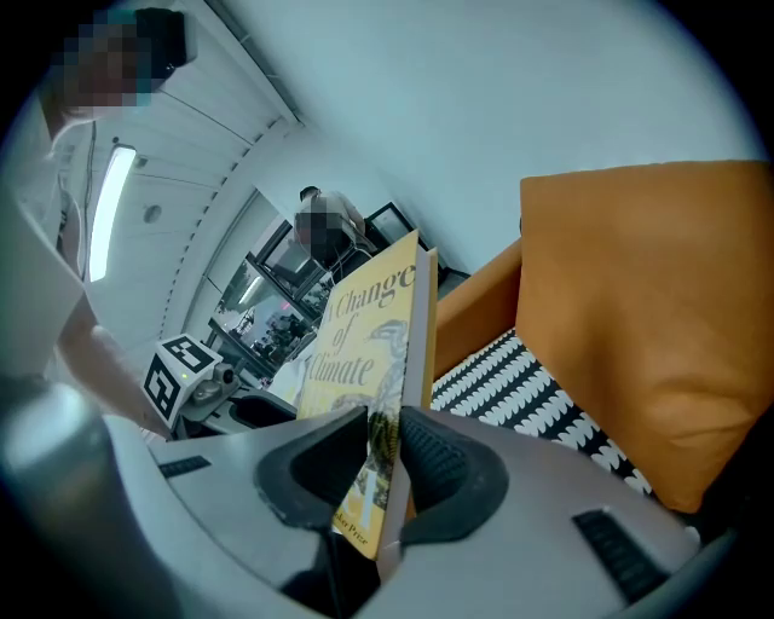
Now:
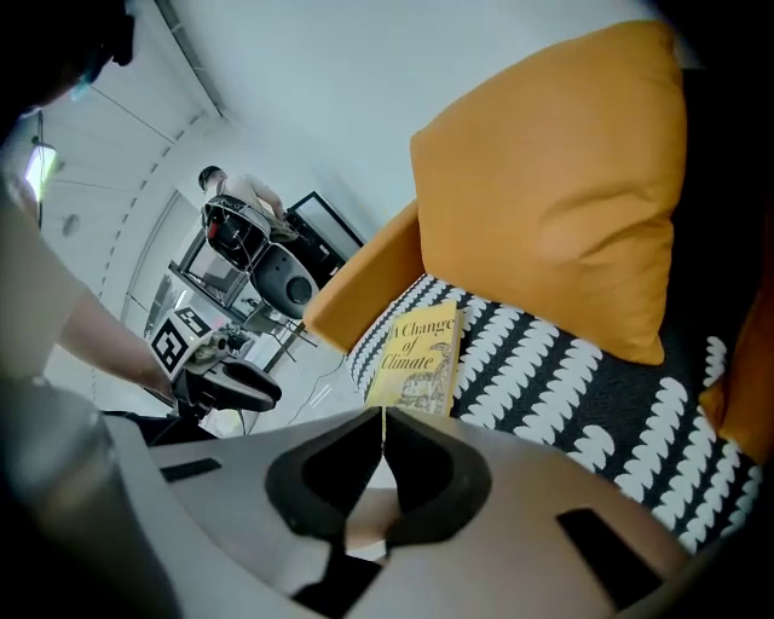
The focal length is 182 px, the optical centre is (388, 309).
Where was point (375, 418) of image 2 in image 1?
on the gripper
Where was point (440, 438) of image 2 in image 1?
on the gripper
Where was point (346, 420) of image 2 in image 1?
on the gripper
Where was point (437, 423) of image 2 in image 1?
on the gripper
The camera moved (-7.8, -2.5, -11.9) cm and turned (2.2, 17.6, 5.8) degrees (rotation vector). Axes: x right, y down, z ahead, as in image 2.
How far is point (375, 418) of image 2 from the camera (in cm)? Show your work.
Same point in image 1: it moves with the camera, so can't triangulate
Estimated depth ≈ 9.4 cm
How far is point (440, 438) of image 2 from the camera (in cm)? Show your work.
Same point in image 1: it moves with the camera, so can't triangulate
Estimated depth ≈ 6.5 cm
